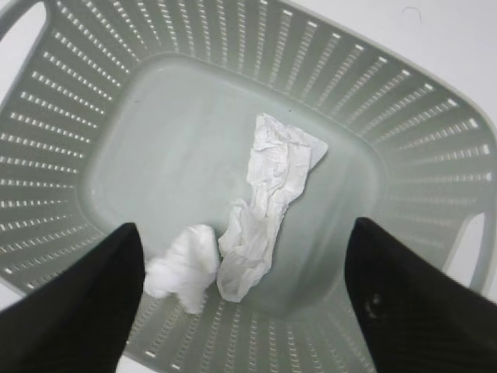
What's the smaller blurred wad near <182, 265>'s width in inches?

1.4 inches.

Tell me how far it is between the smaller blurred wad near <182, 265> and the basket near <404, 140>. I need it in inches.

5.7 inches.

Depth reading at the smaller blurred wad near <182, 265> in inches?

8.8 inches.

